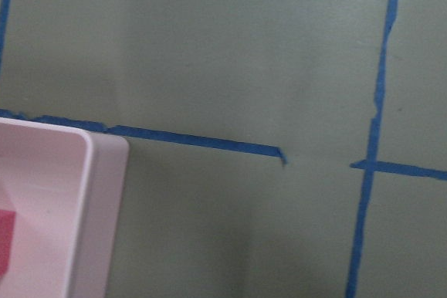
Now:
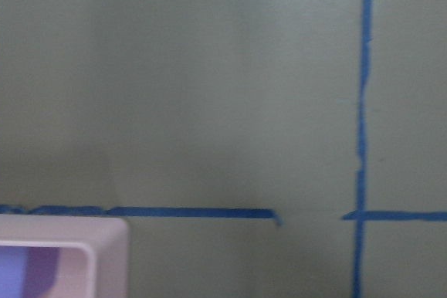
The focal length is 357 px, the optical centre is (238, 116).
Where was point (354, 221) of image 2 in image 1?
[363, 171]
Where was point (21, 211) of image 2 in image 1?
[21, 119]
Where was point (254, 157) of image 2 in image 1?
[266, 92]
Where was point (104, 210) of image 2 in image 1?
[105, 127]
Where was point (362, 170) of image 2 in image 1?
[377, 118]
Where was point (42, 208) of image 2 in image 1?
[43, 119]
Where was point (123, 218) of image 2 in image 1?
[124, 137]
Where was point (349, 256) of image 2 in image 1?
[353, 206]
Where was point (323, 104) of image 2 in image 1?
[345, 46]
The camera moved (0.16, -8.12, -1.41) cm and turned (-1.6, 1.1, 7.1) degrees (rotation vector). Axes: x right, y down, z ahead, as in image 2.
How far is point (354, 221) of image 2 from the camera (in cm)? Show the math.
Match in image 1: (363, 171)
Lens distortion: small
Without the rotation = (363, 171) rotated by (1.6, -1.1, -7.1) degrees = (360, 145)
Shift in y = 145 − 221 = -76 px
Pixels from centre = 145 − 116 = 29 px
Depth = (focal length × move down − pixels from centre × move ahead) / shift = (357 × (-8.12) − 29 × (-1.41)) / (-76) = (-2898.84 − (-40.89)) / (-76) = -2857.95 / (-76) = 37.6 cm
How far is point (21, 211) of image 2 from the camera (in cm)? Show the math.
Match in image 1: (21, 119)
Lens distortion: small
Without the rotation = (21, 119) rotated by (1.6, -1.1, -7.1) degrees = (13, 137)
Shift in y = 137 − 211 = -74 px
Pixels from centre = 137 − 116 = 21 px
Depth = (focal length × move down − pixels from centre × move ahead) / shift = (357 × (-8.12) − 21 × (-1.41)) / (-74) = (-2898.84 − (-29.61)) / (-74) = -2869.23 / (-74) = 38.8 cm
